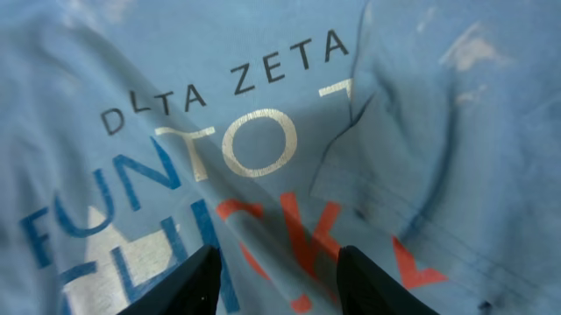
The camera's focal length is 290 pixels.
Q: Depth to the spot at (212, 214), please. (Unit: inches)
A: Looks like 5.8in.
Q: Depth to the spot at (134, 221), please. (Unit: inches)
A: Looks like 6.1in.
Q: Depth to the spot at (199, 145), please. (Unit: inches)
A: Looks like 5.9in.
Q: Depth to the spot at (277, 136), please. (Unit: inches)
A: Looks like 5.6in.
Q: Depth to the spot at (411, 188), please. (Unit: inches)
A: Looks like 5.1in.
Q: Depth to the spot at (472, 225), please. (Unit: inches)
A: Looks like 4.9in.
